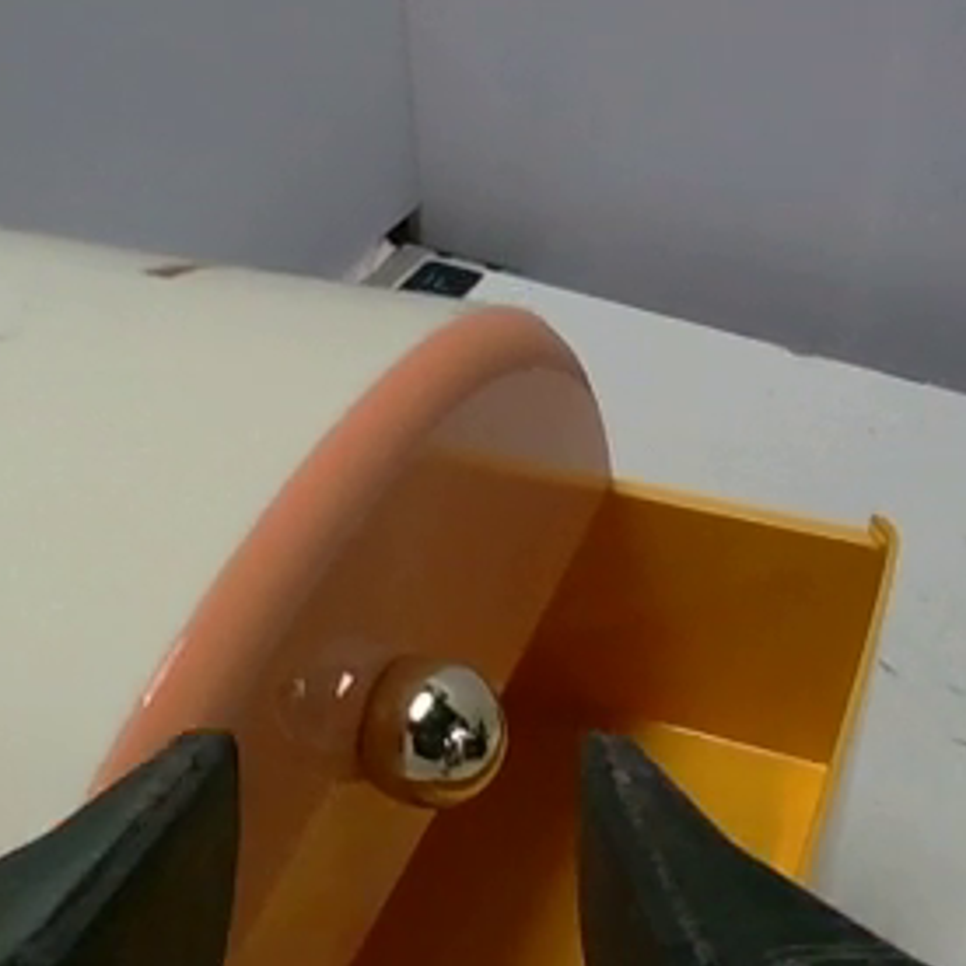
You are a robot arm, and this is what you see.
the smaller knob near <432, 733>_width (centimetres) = 2.1
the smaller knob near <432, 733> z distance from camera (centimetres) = 19.8
